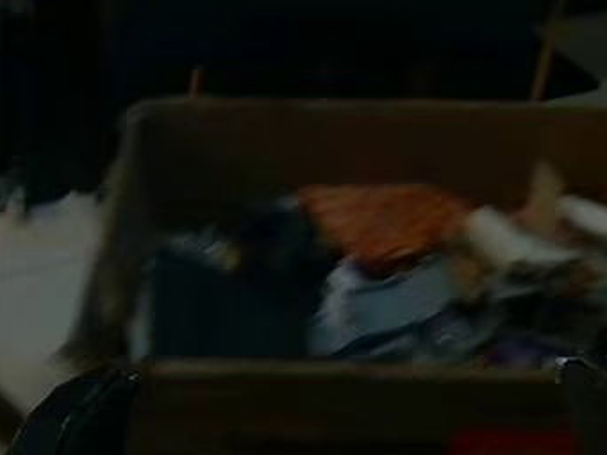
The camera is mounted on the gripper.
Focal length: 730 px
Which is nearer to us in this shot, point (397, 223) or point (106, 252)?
Point (106, 252).

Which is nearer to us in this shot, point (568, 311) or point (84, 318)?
Point (84, 318).

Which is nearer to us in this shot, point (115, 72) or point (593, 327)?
Point (593, 327).

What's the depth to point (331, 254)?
About 596 mm.

